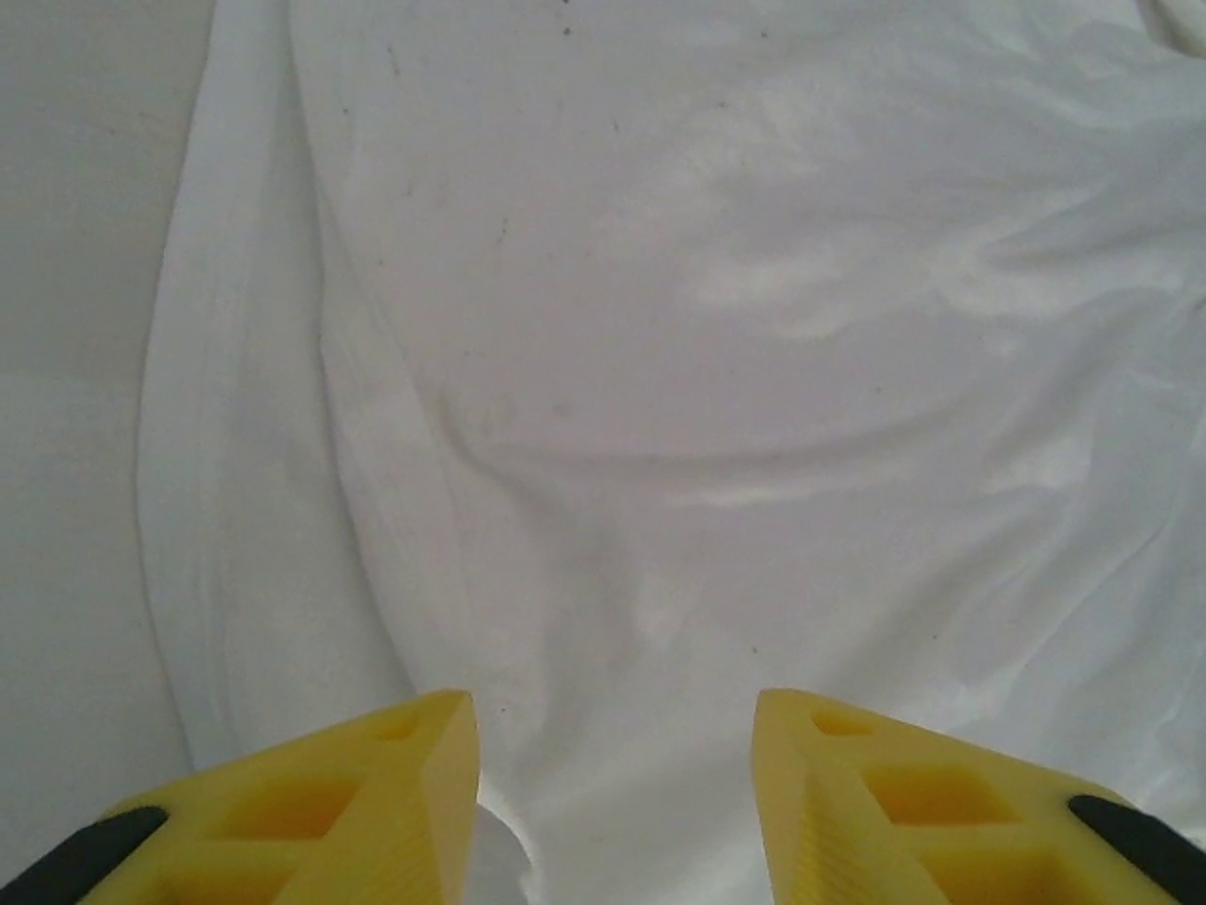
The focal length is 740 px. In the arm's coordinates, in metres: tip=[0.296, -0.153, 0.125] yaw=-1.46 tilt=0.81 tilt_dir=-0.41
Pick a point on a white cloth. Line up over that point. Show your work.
White cloth: pixel (760, 338)
Going straight down, the gripper lands at: (423, 679)
Gap right in the image: about 0.110 m
Gap up in the image: about 0.108 m
Image right, in the arm's axes = (cos(yaw), sin(yaw)) = (cos(-1.46), sin(-1.46)) = (0.111, -0.994)
Image up, in the arm's axes = (-sin(yaw), cos(yaw)) = (0.994, 0.111)
Move = gap right * image right + gap up * image up = 0.110 * (0.111, -0.994) + 0.108 * (0.994, 0.111) = (0.120, -0.097) m
New position = tip + move = (0.296, -0.153) + (0.120, -0.097) = (0.416, -0.250) m
Distance to move = sqrt(0.120^2 + (-0.097)^2) = 0.154 m
Lined up already (within 0.02 m)? 0.154 >= 0.02, so no
